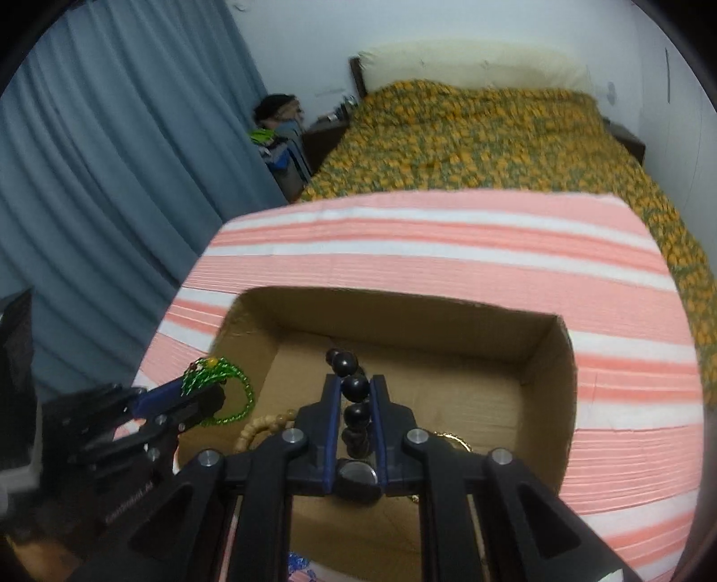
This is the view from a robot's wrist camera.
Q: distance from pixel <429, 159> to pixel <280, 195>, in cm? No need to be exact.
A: About 117 cm
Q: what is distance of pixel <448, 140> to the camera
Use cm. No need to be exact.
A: About 110 cm
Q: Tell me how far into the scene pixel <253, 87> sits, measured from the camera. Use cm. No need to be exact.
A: About 160 cm
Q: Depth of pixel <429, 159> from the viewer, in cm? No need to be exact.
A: About 103 cm
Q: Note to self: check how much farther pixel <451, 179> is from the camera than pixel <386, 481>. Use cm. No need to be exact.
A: About 84 cm
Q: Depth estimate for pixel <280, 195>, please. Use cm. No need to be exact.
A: About 181 cm
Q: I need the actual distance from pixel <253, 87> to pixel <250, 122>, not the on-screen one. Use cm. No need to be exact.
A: About 38 cm
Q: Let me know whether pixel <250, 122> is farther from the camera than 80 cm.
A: Yep
